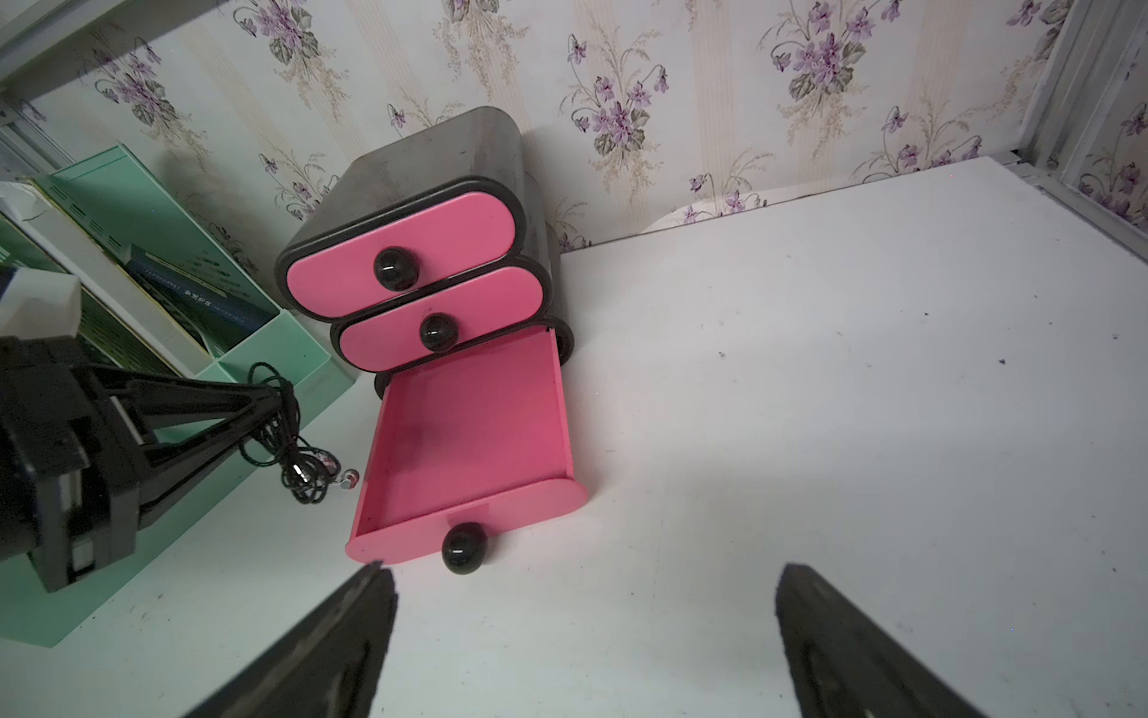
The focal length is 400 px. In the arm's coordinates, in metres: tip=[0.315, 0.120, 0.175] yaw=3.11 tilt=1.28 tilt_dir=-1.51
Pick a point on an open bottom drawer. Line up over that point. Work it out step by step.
Open bottom drawer: at (473, 428)
Spot straight below the gripper: (677, 706)
Offset right in the image: about -0.150 m
Offset up in the image: about 0.186 m
Image right, in the arm's axes = (cos(yaw), sin(yaw)) = (cos(3.11), sin(3.11)) = (-1.000, 0.032)
Image up, in the arm's axes = (-sin(yaw), cos(yaw)) = (-0.032, -1.000)
Move = offset right * image right + offset up * image up = -0.150 * (-1.000, 0.032) + 0.186 * (-0.032, -1.000) = (0.144, -0.191) m
Target = tip + move = (0.315, 0.120) + (0.144, -0.191) = (0.459, -0.071) m
Distance to move = sqrt(0.144^2 + (-0.191)^2) = 0.239 m
Already lined up (within 0.02 m)? 0.239 >= 0.02, so no
